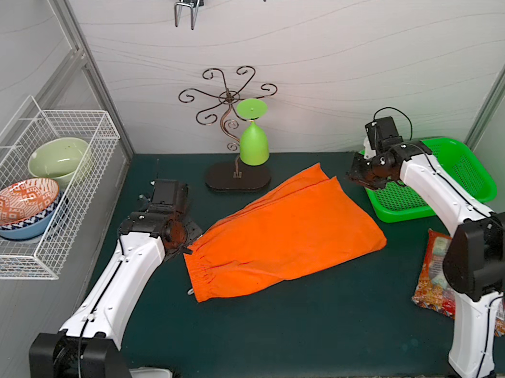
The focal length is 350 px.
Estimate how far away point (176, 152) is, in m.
1.26
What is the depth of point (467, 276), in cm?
54.6
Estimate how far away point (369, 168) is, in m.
0.82
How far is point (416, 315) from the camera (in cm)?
89.3
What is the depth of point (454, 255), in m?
0.56
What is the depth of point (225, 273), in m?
0.90
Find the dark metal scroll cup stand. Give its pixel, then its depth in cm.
(238, 176), 115.0 cm
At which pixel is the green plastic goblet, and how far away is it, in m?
(254, 150), 0.940 m
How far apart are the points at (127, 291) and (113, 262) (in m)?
0.06
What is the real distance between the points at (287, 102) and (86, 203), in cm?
63.6
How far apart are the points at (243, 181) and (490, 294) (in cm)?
76.3
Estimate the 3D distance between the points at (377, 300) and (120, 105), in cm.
94.8
